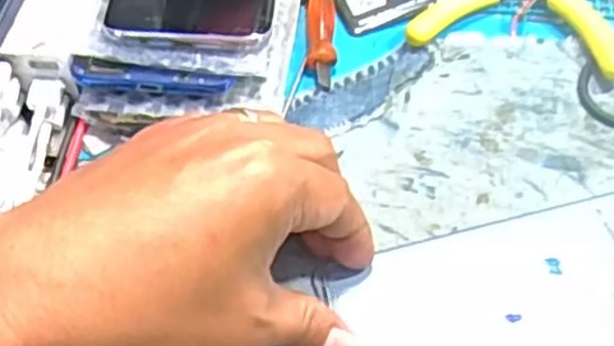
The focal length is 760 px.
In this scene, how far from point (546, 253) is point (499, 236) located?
0.065 feet

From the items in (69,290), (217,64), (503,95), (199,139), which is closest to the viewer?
(69,290)

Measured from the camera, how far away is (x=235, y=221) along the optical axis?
23.4cm

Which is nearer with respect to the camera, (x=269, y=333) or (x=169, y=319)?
(x=169, y=319)

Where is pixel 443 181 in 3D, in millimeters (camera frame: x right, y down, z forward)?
(59, 4, 338)

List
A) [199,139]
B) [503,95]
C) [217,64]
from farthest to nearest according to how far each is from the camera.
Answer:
[503,95] → [217,64] → [199,139]

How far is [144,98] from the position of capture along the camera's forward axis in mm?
339

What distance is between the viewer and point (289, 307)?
0.886 ft

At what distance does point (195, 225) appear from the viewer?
0.750ft

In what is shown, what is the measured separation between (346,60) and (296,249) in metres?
0.109

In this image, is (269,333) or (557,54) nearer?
(269,333)

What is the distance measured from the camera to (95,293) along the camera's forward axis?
0.211 metres

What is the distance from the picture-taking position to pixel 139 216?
224mm

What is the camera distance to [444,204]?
1.088 feet

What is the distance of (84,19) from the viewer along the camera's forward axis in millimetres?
345

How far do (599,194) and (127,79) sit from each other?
21.0cm

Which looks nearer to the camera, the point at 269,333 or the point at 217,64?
the point at 269,333

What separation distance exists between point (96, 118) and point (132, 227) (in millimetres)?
134

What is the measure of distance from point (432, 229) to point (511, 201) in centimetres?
3.7

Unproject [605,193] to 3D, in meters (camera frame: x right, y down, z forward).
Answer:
(0.128, 0.009, 0.334)

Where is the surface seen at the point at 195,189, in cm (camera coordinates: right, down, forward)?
(-3.4, 0.5, 23.3)

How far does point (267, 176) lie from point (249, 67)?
0.102 metres

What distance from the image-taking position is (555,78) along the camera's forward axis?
36.8 centimetres
